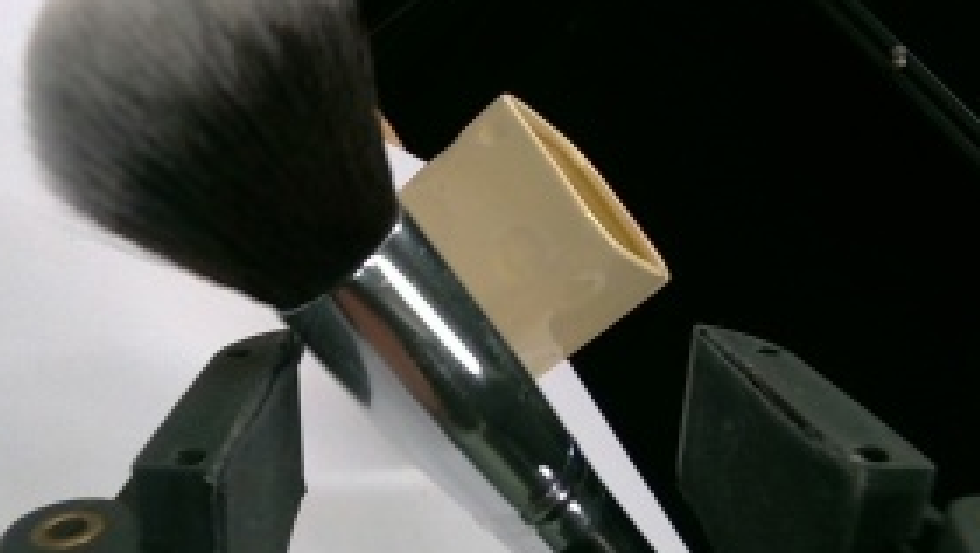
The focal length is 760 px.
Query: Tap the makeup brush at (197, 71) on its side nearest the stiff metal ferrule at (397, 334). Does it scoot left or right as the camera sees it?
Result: Left.
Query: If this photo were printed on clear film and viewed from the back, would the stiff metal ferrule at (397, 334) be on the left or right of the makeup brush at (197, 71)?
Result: Left.
